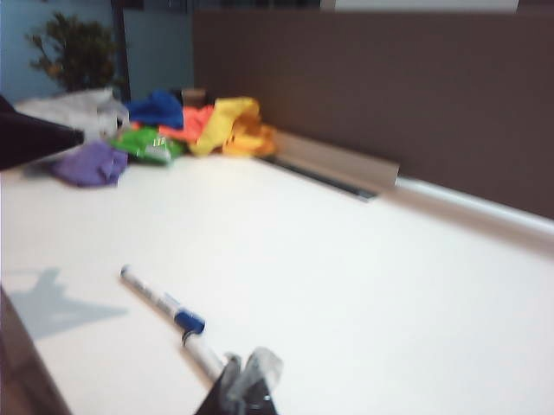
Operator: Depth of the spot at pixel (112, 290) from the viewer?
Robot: 45.0 cm
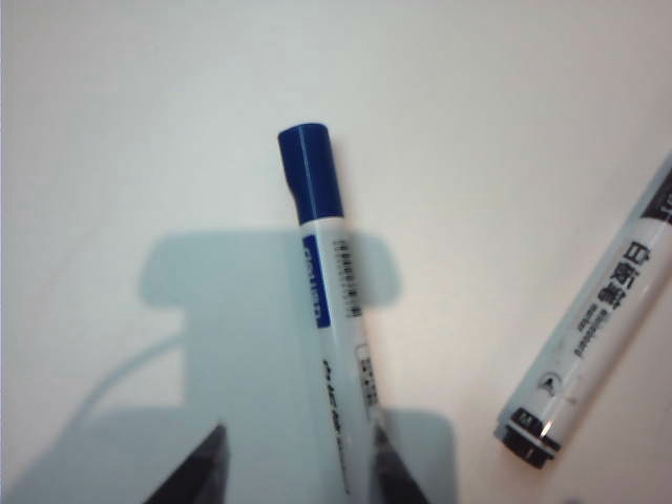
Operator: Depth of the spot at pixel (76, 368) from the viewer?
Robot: 16.0 cm
